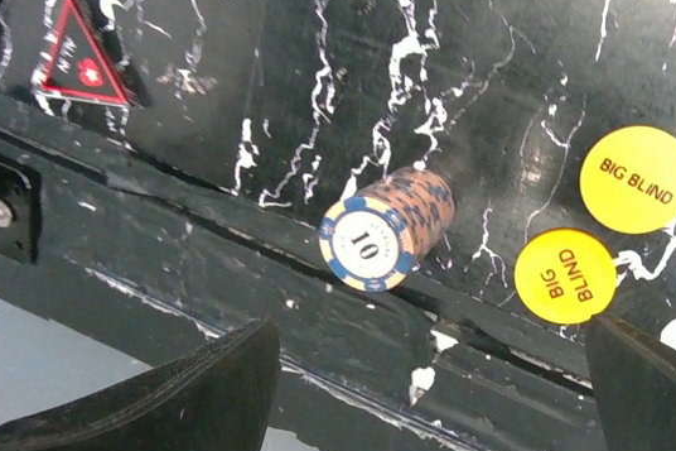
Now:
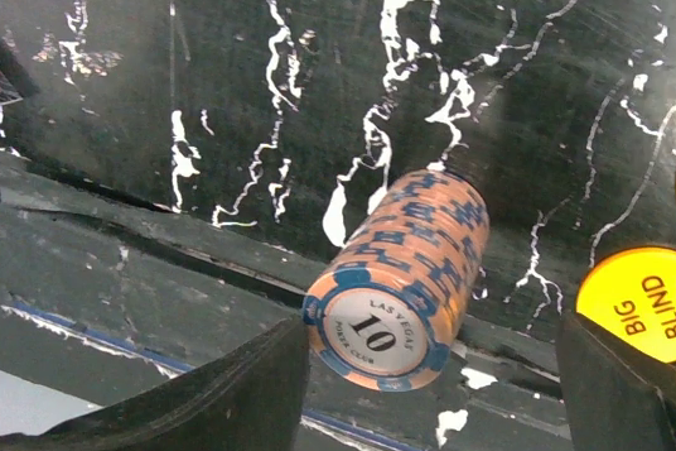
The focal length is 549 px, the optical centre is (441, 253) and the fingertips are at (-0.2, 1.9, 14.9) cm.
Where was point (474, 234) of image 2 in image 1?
[440, 205]
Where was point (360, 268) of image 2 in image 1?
[360, 197]
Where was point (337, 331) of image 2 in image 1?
[341, 244]
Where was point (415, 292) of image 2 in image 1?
[393, 214]
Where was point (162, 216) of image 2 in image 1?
[222, 199]
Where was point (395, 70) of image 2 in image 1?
[396, 97]
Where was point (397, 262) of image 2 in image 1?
[384, 197]
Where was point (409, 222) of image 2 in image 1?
[395, 184]
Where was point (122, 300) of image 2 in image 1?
[180, 266]
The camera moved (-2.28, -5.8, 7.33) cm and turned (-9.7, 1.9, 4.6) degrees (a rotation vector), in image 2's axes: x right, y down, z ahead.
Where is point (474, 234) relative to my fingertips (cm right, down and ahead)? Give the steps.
Same point in image 1: (440, 205)
Lens distortion: small
With the camera's turn undone = (440, 205) rotated by (9.7, -1.9, -4.6) degrees = (414, 110)
Parallax in y = 110 − 234 = -124 px
Pixels from centre = 110 − 253 = -143 px
Depth = (focal length × move down − pixels from centre × move ahead) / parallax = (549 × (-5.8) − (-143) × 7.33) / (-124) = (-3184.2 − (-1048.19)) / (-124) = -2136.01 / (-124) = 17.2 cm
Right of the camera = (x − centre x) × depth / focal length = (474 − 441) × 17.2 / 549 = 1.0 cm
Down from the camera = (y − centre y) × depth / focal length = (234 − 253) × 17.2 / 549 = -0.6 cm
Offset = (right, down, depth) − fingertips = (1.0, -0.6, 17.2) − (-0.2, 1.9, 14.9) = (1.2, -2.5, 2.3) cm
Would the fingertips close on that exact spot? no
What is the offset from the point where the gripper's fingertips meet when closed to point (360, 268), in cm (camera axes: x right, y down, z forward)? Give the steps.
Same point in image 1: (360, 197)
Lens distortion: small
With the camera's turn undone = (360, 197) rotated by (9.7, -1.9, -4.6) degrees = (330, 108)
Parallax in y = 108 − 268 = -160 px
Pixels from centre = 108 − 253 = -145 px
Depth = (focal length × move down − pixels from centre × move ahead) / parallax = (549 × (-5.8) − (-145) × 7.33) / (-160) = (-3184.2 − (-1062.85)) / (-160) = -2121.35 / (-160) = 13.3 cm
Right of the camera = (x − centre x) × depth / focal length = (360 − 441) × 13.3 / 549 = -2.0 cm
Down from the camera = (y − centre y) × depth / focal length = (268 − 253) × 13.3 / 549 = 0.4 cm
Offset = (right, down, depth) − fingertips = (-2.0, 0.4, 13.3) − (-0.2, 1.9, 14.9) = (-1.8, -1.5, -1.6) cm
Would the fingertips close on that exact spot? no
